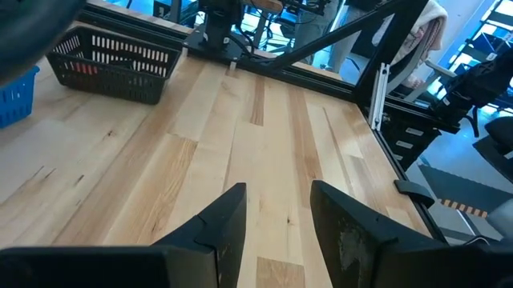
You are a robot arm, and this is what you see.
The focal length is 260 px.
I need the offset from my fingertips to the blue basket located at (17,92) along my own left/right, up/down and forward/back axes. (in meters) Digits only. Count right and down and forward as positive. -0.251, -0.019, 0.161
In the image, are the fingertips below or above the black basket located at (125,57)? below
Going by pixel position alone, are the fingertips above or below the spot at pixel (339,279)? above
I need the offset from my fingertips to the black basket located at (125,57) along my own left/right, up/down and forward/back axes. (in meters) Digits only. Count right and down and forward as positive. -0.225, -0.049, 0.341
